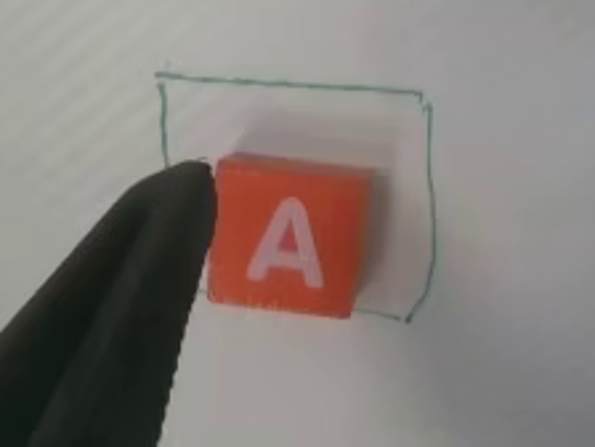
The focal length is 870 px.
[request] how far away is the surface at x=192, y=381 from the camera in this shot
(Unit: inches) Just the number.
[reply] 8.0
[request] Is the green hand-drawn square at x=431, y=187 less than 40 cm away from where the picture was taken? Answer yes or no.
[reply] Yes
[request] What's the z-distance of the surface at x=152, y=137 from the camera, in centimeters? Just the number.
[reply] 19.3
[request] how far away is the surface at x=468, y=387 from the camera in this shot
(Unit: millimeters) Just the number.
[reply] 194
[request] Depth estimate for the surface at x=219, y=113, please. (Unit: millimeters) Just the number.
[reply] 189
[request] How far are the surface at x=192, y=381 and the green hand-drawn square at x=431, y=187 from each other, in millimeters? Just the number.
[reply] 71
